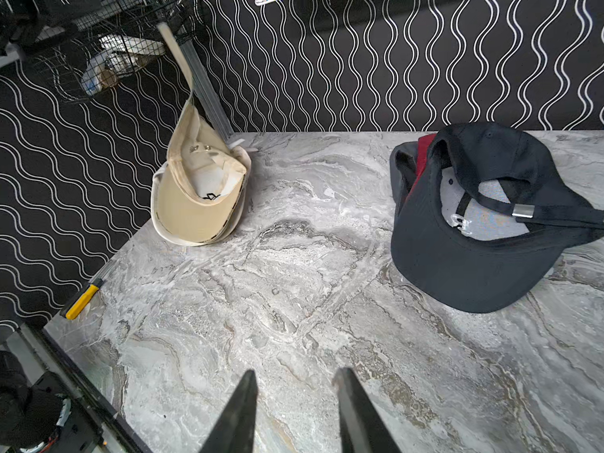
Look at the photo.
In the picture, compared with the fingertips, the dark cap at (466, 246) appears higher.
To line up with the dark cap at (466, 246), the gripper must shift right.
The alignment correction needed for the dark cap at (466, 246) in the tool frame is 21 centimetres to the right and 8 centimetres down.
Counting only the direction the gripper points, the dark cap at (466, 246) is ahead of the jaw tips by 24 centimetres.
